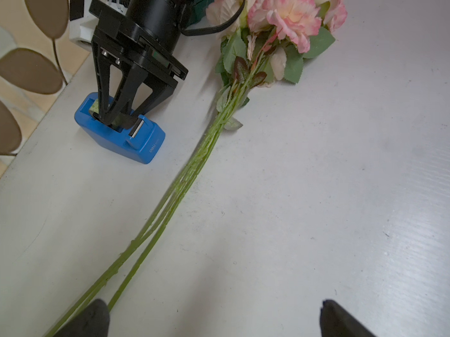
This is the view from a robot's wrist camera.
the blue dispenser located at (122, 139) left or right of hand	left
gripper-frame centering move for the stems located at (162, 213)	left 6.5cm, down 5.6cm
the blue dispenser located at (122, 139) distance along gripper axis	21.7cm
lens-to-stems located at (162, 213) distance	26.8cm
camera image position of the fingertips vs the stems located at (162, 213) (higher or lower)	lower
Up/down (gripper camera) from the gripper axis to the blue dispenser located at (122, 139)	up
